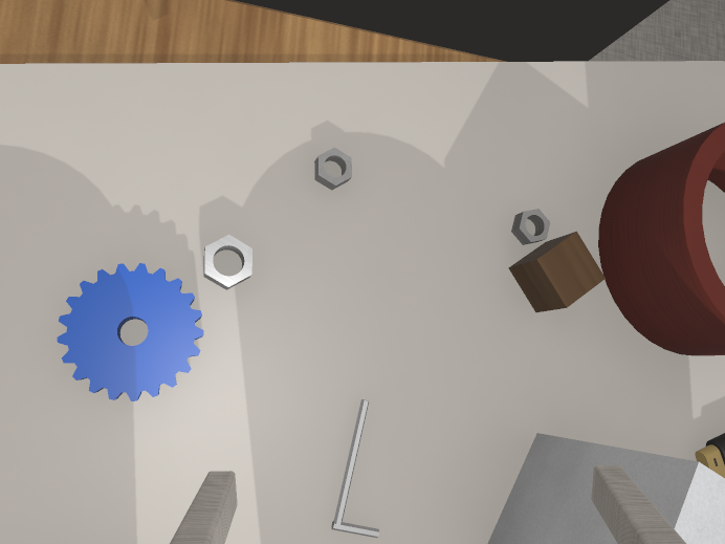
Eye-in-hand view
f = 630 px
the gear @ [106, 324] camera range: 7.9 in
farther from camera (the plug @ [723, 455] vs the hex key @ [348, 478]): the plug
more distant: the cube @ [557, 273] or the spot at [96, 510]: the cube @ [557, 273]
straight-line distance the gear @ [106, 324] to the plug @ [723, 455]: 9.7 in
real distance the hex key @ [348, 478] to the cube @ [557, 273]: 4.3 in
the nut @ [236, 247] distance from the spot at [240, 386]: 1.9 in
